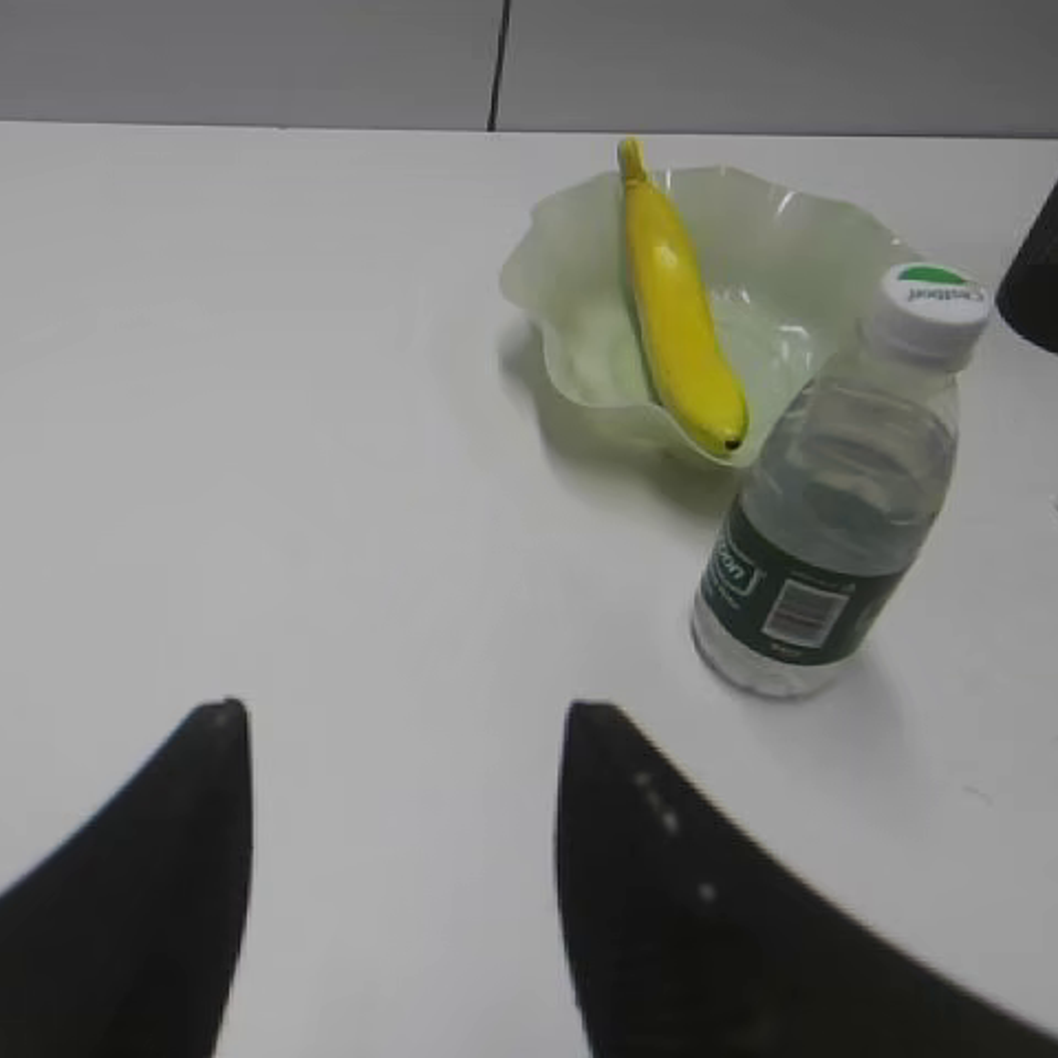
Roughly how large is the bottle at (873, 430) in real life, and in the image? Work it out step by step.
Real size ≈ 16.4 cm
Endpoints: (745, 687), (953, 271)
Size in pixels = √((953 − 745)² + (687 − 271)²) = 465 px
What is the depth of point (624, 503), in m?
0.479
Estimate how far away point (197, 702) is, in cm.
40.1
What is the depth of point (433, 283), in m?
0.586
